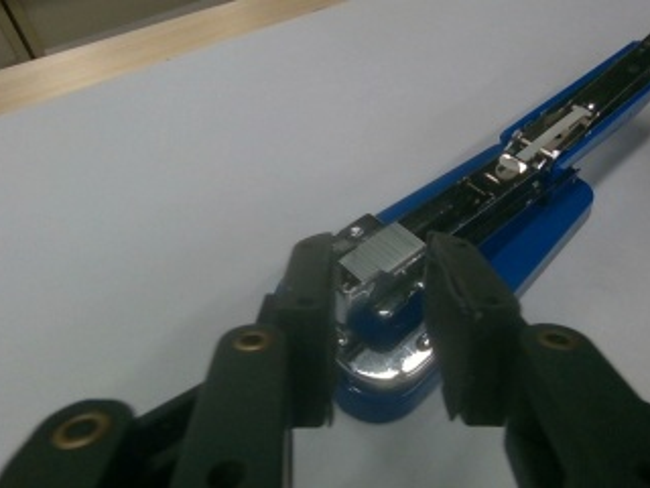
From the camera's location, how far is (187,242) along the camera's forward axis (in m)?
0.170

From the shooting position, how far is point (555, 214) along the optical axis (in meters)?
0.165

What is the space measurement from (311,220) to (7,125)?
0.163 meters

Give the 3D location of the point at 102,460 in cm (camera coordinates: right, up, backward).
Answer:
(-2.7, -2.6, -5.4)

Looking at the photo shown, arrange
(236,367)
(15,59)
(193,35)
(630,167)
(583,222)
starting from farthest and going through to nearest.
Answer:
1. (15,59)
2. (193,35)
3. (630,167)
4. (583,222)
5. (236,367)

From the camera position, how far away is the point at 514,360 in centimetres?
7.1

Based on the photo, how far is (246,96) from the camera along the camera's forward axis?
0.237 metres

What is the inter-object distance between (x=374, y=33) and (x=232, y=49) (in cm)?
9.2

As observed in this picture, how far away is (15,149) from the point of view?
0.207 metres

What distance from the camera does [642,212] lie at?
0.180m

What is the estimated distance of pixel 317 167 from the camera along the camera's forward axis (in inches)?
7.84

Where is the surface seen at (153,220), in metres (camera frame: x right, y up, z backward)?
(-0.069, 0.009, -0.178)

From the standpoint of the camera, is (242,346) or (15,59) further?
(15,59)

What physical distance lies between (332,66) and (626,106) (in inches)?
6.04

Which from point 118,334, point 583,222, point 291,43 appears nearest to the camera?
point 118,334

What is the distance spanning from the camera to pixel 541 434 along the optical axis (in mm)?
62

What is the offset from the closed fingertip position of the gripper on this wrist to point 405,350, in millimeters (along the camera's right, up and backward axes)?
(10, -22, -9)

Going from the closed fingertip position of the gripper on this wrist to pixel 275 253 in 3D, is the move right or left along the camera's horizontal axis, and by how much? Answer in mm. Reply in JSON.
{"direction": "left", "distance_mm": 32}

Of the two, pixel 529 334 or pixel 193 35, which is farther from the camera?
pixel 193 35

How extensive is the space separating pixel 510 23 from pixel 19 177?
306mm

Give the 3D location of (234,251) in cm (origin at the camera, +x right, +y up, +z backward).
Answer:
(-3.4, -0.3, -16.8)

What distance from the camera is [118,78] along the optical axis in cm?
24.8

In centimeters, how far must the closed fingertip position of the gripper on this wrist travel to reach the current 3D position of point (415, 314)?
2.2

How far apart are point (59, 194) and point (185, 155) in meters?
0.054

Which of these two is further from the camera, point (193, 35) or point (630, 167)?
point (193, 35)

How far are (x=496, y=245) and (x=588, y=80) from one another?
9.4cm

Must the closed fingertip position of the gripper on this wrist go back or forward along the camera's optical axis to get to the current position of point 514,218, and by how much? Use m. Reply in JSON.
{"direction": "forward", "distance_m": 0.038}
